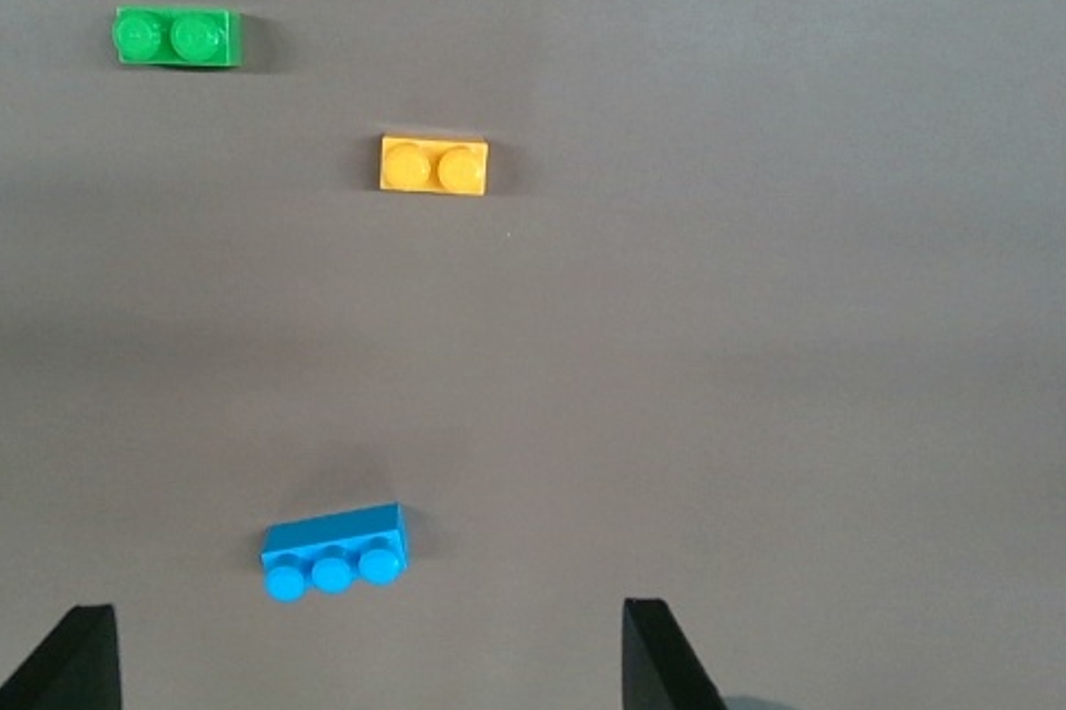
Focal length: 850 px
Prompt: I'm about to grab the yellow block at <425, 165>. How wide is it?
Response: It's about 3.3 centimeters across.

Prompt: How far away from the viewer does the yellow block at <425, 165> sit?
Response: I'd say 50.5 centimeters.

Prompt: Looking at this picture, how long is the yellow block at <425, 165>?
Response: My estimate is 6.1 centimeters.

